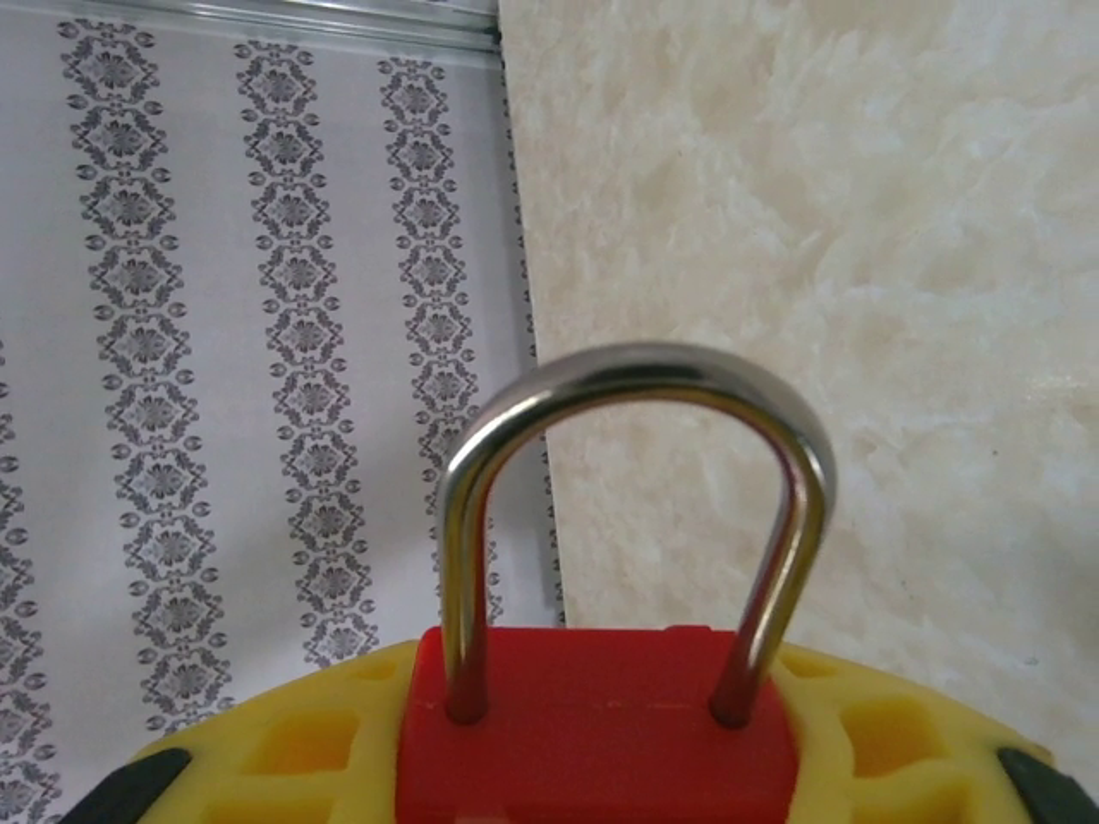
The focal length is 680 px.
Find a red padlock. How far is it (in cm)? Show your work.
Position in the image: (608, 725)
Edge pixels: (444, 571), (789, 618)
Span in pixels = √((789 - 444)² + (618 - 571)²) = 348 px
Physical span ≈ 3.5 cm
Distance from the camera = focal length · physical span / span in pixels = 680 · 3.5 / 348 = 6.8 cm
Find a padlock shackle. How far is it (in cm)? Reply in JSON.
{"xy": [624, 373], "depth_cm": 5.9}
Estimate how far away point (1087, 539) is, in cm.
24.5
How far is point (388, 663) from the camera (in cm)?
8.3
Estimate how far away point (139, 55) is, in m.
0.587
